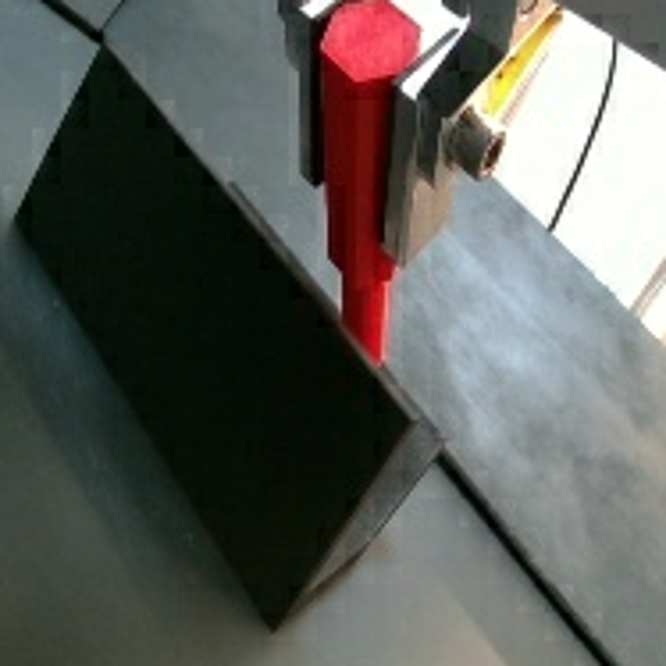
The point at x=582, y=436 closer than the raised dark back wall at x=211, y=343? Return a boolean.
false
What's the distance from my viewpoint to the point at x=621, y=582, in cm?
32.7 centimetres
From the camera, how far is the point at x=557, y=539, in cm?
33.2 centimetres
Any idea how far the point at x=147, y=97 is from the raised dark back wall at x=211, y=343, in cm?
5.5 centimetres
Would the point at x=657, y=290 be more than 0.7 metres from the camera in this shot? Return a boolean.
false
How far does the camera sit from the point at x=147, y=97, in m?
0.149 metres
